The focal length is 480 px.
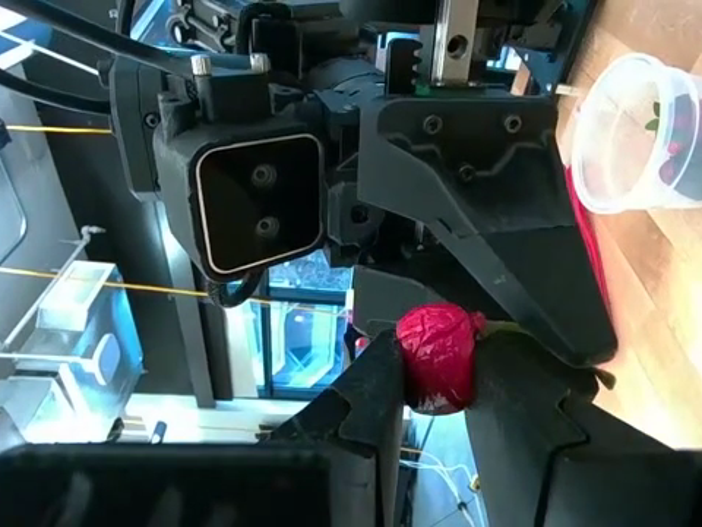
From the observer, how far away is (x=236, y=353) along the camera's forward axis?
4.324 metres

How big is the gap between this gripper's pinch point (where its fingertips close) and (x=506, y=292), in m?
0.023

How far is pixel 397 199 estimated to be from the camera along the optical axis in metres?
0.136

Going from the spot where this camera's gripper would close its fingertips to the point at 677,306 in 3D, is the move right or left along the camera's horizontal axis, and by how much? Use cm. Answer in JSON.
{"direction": "right", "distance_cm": 23.7}

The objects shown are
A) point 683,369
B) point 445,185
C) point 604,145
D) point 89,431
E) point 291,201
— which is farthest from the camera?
point 89,431

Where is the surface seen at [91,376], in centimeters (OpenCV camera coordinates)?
(-194.8, 85.7, 372.1)

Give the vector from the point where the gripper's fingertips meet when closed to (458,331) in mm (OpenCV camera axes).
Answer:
(1, -7, -17)

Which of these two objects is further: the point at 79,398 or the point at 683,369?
the point at 79,398

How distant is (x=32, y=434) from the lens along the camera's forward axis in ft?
10.561

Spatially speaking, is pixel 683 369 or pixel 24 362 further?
pixel 24 362

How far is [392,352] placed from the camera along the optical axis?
0.295ft

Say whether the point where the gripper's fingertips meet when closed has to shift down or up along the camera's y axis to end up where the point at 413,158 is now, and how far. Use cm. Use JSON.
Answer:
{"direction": "up", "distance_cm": 4.9}

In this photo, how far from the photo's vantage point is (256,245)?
0.544 feet

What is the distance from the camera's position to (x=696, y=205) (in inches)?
12.27

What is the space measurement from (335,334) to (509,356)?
167.12 inches

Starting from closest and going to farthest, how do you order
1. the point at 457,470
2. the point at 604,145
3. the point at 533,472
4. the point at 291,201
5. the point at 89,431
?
the point at 533,472, the point at 291,201, the point at 604,145, the point at 457,470, the point at 89,431

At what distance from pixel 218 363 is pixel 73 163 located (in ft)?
6.458

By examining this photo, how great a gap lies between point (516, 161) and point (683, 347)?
305 mm

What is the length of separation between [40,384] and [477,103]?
12.819ft

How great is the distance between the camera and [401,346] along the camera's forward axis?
0.093m

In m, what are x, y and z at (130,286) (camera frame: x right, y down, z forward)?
(-1.713, 0.179, 3.857)

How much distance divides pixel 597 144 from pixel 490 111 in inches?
11.76

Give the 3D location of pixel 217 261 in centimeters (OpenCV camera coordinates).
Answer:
(-4.3, -0.1, 15.9)

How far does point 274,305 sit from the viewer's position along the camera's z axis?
163.21 inches

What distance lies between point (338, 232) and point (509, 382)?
0.104 m

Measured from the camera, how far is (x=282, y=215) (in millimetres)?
167

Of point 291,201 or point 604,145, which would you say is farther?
point 604,145
